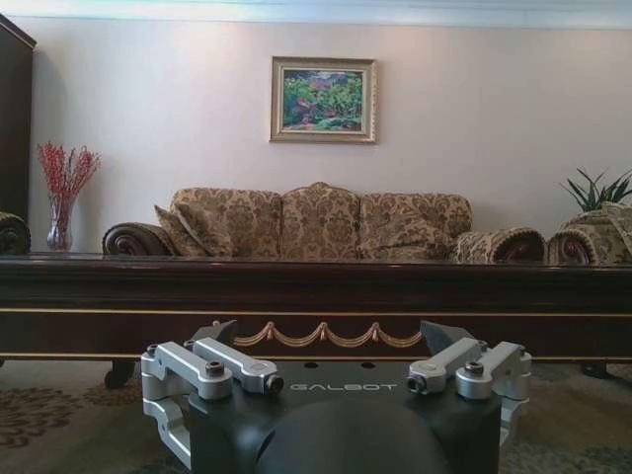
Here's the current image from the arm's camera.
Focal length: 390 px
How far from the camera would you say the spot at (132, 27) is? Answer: Maybe 293.4 cm.
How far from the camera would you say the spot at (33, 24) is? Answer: Maybe 292.0 cm.
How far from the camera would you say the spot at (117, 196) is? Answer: Maybe 288.3 cm.
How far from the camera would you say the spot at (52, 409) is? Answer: Maybe 126.1 cm.
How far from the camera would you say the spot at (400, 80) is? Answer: Maybe 295.7 cm.
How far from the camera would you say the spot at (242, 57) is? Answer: Maybe 294.1 cm.
